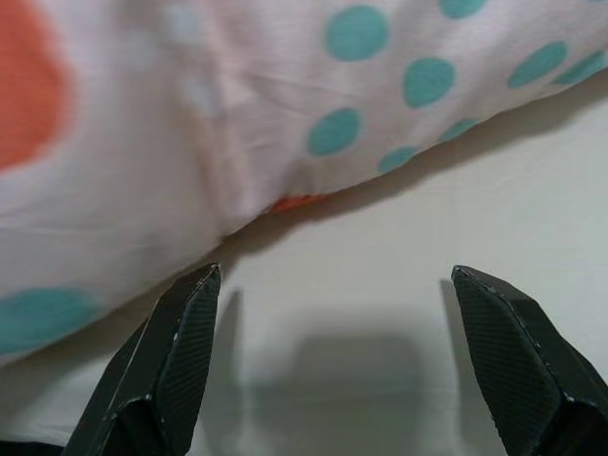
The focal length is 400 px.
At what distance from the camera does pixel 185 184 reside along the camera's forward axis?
92 mm

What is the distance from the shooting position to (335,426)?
5.18 inches

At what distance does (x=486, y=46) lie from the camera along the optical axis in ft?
0.339

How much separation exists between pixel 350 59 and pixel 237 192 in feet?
0.148

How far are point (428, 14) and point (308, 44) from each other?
0.032m

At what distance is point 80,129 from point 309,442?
118 mm

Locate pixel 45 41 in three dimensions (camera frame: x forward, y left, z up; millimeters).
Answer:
(69, 45, 32)

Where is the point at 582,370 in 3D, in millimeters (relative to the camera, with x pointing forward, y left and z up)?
(70, -49, -25)

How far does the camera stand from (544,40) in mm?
106

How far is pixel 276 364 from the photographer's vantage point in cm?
13.5

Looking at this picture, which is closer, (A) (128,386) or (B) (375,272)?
(A) (128,386)

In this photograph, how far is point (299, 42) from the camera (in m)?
0.089

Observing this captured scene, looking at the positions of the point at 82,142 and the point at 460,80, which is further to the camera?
the point at 460,80

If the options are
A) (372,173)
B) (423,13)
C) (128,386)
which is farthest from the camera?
(372,173)

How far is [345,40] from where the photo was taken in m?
0.092

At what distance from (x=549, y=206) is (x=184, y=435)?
139 mm

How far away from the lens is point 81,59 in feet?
0.227

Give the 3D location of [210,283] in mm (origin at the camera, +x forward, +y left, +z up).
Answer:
(102, 24, -14)

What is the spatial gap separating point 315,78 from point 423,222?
74 millimetres

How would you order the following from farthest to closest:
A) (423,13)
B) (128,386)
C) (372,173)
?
(372,173)
(423,13)
(128,386)

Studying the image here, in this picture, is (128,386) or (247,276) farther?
(247,276)

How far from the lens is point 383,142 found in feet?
0.384
